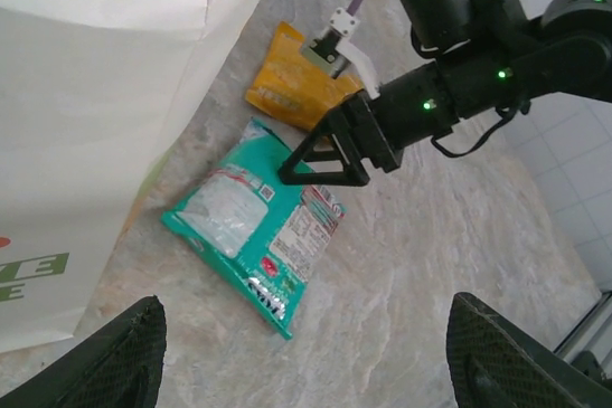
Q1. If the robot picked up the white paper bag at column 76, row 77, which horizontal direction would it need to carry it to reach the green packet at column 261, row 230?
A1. right

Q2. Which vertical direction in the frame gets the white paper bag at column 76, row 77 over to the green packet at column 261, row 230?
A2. down

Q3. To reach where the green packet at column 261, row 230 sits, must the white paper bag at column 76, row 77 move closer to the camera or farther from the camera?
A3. farther

